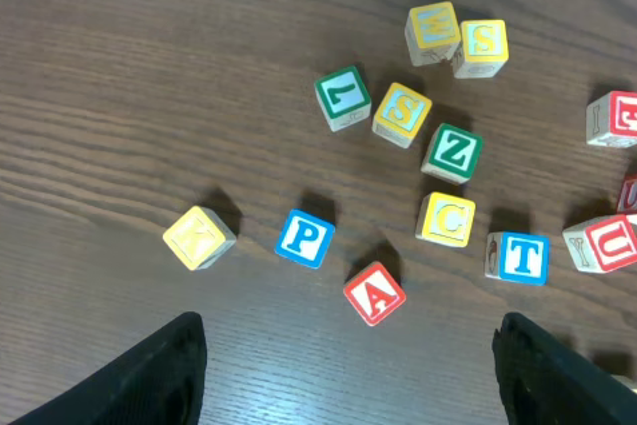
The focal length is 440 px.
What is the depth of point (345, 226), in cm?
30.7
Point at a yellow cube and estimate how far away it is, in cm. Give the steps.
Position in the image: (445, 222)
Edges: (421, 213), (471, 226)
Apparent size = √((471 - 421)² + (226 - 213)²) = 52 px
Real size ≈ 3.3 cm
Distance = focal length × real size / apparent size = 440 × 3.3 / 52 = 27.9 cm
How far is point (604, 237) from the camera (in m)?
0.276
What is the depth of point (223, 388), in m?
0.292
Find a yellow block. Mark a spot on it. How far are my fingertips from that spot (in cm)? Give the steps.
Where the fingertips would meet: at (342, 338), depth ≈ 9.5 cm
Yellow block: at (433, 18), depth ≈ 29.7 cm
Forward = object depth - fingertip depth = 29.7 - 9.5 = 20.2 cm
Right of the fingertips ≈ 6.0 cm
Down from the fingertips ≈ -14.8 cm
Straight-line distance = √(forward² + right² + down²) = √(20.2² + 6.0² + (-14.8)²) = 25.8 cm
